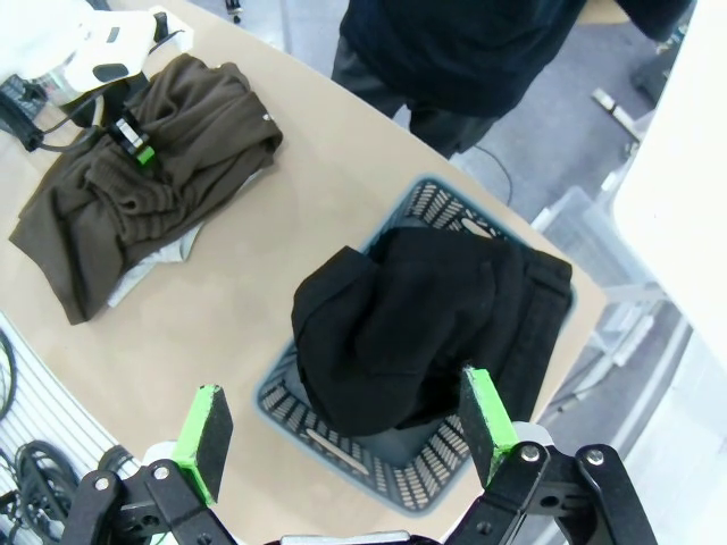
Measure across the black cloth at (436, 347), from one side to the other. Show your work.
Actual size ~ 19.3 cm
Edges: (425, 229), (443, 415)
Size in pixels = sqrt((443 - 425)**2 + (415 - 229)**2) = 187 px
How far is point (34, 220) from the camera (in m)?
0.422
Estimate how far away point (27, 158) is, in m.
0.511
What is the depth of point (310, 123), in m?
0.538
